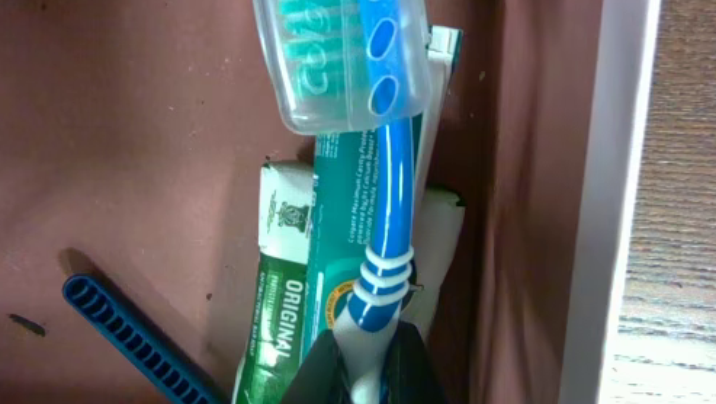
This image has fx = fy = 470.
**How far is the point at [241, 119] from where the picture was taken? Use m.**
0.153 m.

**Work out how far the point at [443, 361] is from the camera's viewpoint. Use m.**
0.162 m.

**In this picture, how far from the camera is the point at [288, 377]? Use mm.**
133 mm.

